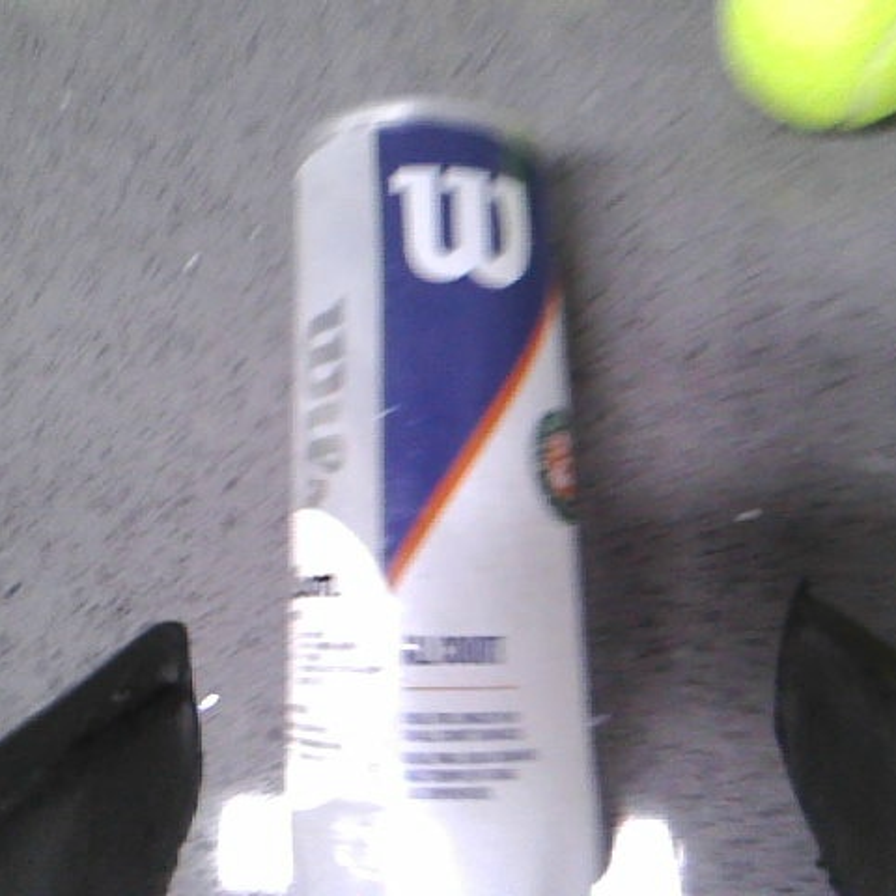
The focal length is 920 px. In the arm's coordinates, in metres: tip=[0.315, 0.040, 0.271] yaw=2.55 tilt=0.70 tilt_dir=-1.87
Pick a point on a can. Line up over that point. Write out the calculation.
Can: at (441, 779)
Going straight down, the gripper lands at: (624, 696)
Offset right in the picture ≈ -0.034 m
Offset up in the picture ≈ -0.018 m
Picture right, in the arm's axes = (cos(yaw), sin(yaw)) = (cos(2.55), sin(2.55)) = (-0.830, 0.558)
Picture up, in the arm's axes = (-sin(yaw), cos(yaw)) = (-0.558, -0.830)
Move = offset right * picture right + offset up * picture up = -0.034 * (-0.830, 0.558) + (-0.018) * (-0.558, -0.830) = (0.038, -0.004) m
New position = tip + move = (0.315, 0.040) + (0.038, -0.004) = (0.353, 0.036) m
Distance to move = sqrt(0.038^2 + (-0.004)^2) = 0.038 m
Lined up already (within 0.02 m)? 0.038 >= 0.02, so no
